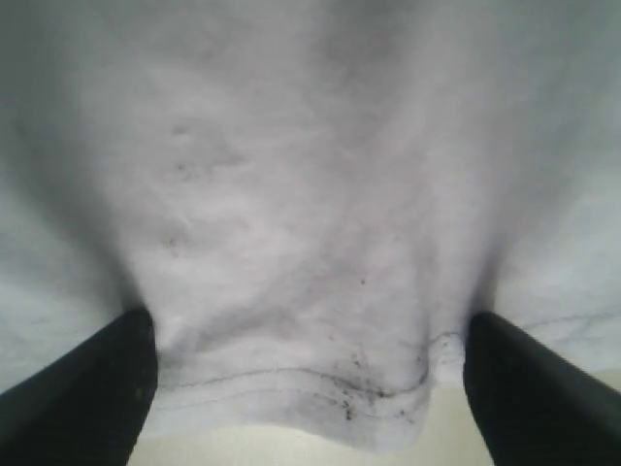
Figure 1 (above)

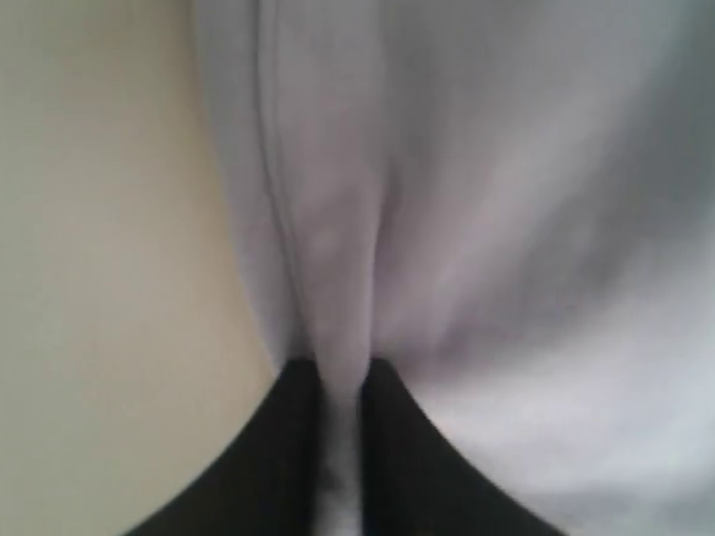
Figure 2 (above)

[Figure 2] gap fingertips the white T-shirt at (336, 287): 0.025 m
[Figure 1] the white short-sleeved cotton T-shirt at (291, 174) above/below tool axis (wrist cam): up by 0.047 m
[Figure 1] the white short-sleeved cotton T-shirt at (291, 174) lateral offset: left by 0.005 m
